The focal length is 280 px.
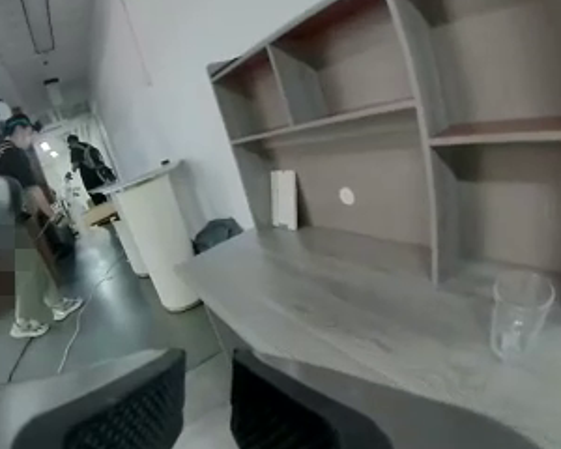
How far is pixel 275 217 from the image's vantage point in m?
1.057

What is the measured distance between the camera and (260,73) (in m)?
0.840

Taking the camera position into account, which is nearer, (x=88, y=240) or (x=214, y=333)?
(x=214, y=333)

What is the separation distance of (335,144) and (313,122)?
0.172m

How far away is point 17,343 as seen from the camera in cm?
129.3

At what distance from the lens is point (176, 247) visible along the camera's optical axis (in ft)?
4.687

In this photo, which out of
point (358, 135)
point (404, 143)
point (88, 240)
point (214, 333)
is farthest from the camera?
point (88, 240)

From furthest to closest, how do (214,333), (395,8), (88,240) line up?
(88,240) > (214,333) > (395,8)

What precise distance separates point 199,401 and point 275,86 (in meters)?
1.264

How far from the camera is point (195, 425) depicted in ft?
3.520

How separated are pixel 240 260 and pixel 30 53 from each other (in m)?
3.801

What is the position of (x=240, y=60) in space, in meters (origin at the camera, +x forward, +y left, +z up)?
(0.710, 0.097, 0.455)

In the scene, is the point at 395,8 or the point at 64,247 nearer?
the point at 395,8

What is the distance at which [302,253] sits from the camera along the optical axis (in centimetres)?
82.4

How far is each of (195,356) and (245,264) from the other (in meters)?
0.588

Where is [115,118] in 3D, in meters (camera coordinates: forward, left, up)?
(2.925, 1.987, 1.314)

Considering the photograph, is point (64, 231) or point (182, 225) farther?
point (64, 231)

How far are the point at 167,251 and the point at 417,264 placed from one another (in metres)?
1.183

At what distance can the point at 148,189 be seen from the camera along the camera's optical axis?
4.160 ft

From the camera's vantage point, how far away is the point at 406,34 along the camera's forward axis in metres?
0.399

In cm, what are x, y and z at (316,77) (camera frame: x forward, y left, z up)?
(70.2, -10.7, 38.3)

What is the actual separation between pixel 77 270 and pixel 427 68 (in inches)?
126.74

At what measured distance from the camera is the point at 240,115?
923 millimetres
